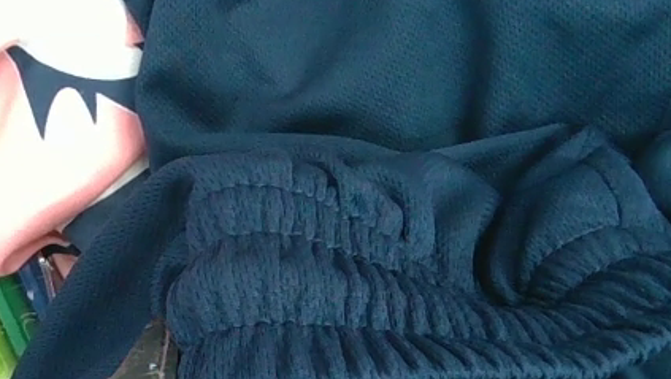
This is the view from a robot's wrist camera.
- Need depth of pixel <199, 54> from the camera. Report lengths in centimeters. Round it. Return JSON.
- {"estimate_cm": 20}
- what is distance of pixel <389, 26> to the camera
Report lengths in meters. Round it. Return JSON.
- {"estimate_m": 0.21}
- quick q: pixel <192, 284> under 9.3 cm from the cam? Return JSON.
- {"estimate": false}
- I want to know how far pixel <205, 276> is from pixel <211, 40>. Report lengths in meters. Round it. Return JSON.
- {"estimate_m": 0.10}
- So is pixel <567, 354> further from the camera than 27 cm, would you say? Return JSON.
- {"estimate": false}
